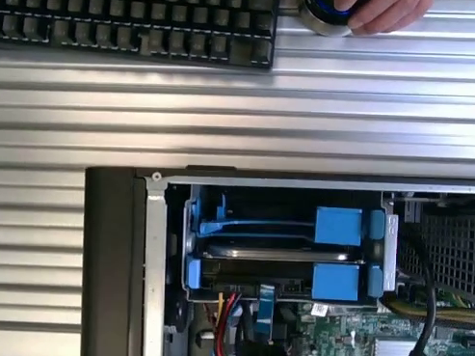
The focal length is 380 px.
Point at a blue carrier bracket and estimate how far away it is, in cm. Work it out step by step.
Pixel: (337, 226)
Opposite edges: (315, 224), (361, 227)
Apparent size = sqrt((361 - 315)^2 + (227 - 224)^2) = 46 px
True size ≈ 2.7 cm
Distance = focal length * true size / apparent size = 380 * 2.7 / 46 = 22.3 cm
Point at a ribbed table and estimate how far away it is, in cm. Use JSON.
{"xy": [22, 266], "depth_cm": 38.1}
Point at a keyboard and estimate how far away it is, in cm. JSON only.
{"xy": [100, 14], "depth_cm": 34.1}
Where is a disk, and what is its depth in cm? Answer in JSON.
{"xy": [277, 254], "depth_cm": 22.7}
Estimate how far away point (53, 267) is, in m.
0.381
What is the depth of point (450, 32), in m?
0.373
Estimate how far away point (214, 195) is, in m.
0.255
